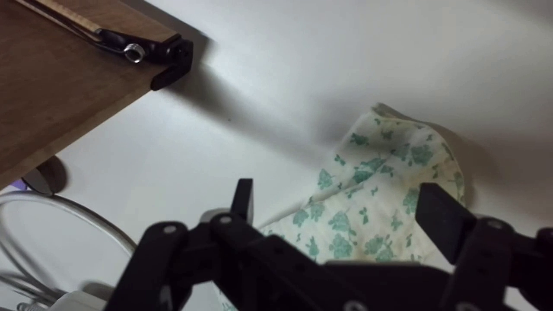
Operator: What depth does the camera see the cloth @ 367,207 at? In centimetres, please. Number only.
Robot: 19.5
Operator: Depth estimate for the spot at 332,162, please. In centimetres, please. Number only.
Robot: 22.9
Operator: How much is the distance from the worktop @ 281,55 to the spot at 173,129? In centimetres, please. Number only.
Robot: 10.5
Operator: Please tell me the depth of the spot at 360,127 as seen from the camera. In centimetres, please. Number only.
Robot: 21.2
